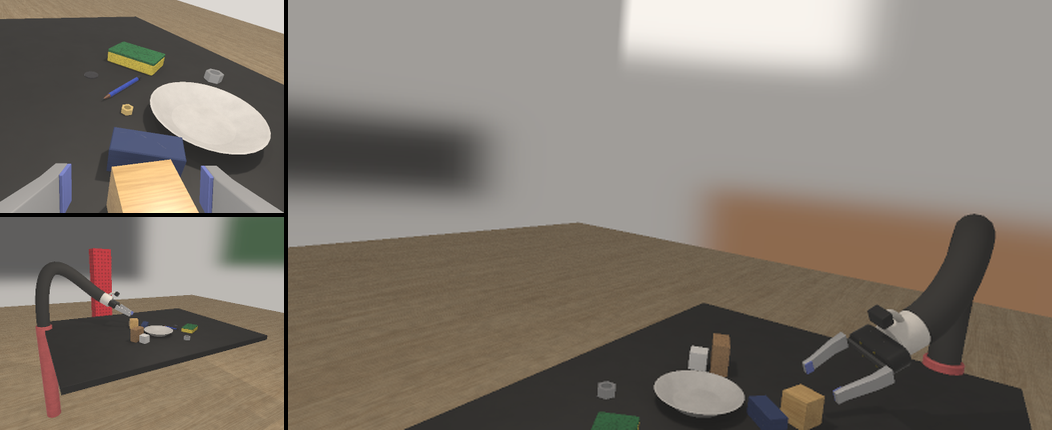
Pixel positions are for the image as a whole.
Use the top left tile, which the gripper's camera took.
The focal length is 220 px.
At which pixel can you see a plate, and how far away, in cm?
(210,117), 34.8 cm

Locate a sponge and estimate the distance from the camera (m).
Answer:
(136, 58), 0.439 m

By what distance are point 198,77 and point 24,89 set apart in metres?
0.333

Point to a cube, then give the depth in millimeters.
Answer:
(149,196), 163 millimeters

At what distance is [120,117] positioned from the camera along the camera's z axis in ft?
1.046

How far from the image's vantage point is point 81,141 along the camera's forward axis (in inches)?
10.51

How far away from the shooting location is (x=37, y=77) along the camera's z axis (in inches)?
14.54

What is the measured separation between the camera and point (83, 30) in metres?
0.617

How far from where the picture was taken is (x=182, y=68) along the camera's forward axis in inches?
19.74

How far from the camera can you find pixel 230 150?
274 millimetres

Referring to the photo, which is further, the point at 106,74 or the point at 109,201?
the point at 106,74

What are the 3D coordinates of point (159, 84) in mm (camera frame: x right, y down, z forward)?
(34, -42, 422)

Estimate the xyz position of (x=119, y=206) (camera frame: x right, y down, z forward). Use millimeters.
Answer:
(-16, 70, 159)

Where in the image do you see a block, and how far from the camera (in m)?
(144, 148), 0.228 m

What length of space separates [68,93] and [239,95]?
31.4 centimetres

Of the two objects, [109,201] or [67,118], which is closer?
[109,201]

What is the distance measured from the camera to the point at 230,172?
0.269m

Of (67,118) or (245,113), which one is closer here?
(67,118)

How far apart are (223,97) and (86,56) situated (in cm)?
28.5

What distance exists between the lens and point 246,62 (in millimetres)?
2500

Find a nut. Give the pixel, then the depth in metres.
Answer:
[127, 109], 0.323 metres

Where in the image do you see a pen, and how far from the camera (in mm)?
(122, 87), 376 mm

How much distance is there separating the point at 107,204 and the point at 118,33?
537mm
